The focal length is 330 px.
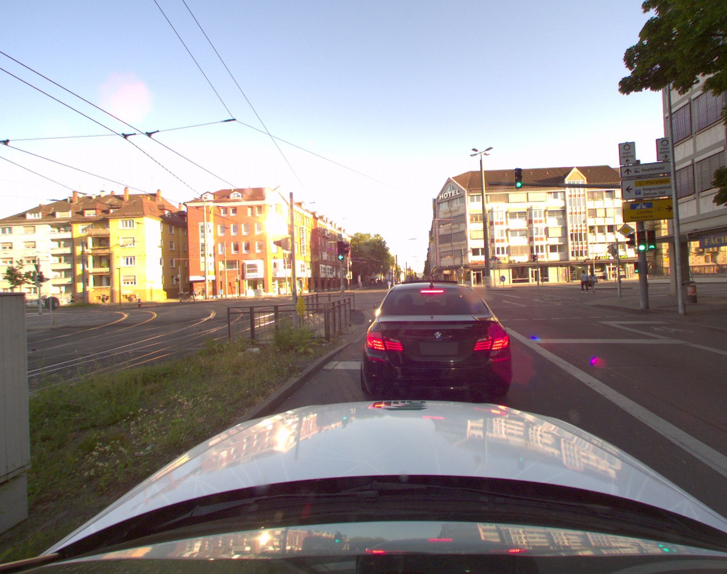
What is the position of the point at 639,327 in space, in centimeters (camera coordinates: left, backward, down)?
(-786, -853, 114)

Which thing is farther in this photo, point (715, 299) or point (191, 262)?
point (191, 262)

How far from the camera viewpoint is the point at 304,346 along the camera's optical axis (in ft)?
24.3

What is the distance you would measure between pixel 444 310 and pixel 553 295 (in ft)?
68.6

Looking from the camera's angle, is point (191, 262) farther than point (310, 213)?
No

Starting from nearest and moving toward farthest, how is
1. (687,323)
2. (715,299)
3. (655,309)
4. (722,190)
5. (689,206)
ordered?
(687,323) < (722,190) < (655,309) < (715,299) < (689,206)

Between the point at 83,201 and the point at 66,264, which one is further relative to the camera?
the point at 83,201

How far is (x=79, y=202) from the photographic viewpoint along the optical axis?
70630mm

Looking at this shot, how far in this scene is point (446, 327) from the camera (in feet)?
10.9

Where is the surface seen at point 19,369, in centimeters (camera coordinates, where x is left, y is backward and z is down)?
(204, -218, 48)

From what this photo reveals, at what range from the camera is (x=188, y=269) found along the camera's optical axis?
60170 mm

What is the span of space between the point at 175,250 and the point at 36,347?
74971 mm

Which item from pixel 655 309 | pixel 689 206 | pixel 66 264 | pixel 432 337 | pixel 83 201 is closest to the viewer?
pixel 432 337

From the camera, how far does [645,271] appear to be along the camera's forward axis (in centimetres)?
5552

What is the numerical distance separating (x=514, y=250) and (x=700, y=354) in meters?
52.7

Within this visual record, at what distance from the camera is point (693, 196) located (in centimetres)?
1475

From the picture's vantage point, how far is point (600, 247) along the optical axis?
2041 inches

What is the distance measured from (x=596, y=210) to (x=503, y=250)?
17232 mm

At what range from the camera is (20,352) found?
86.8 inches

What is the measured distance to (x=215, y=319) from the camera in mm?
16391

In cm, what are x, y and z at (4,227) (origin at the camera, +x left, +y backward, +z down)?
(6475, -6589, -1084)

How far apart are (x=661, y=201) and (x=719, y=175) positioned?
209 centimetres

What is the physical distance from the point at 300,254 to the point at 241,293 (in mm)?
12989
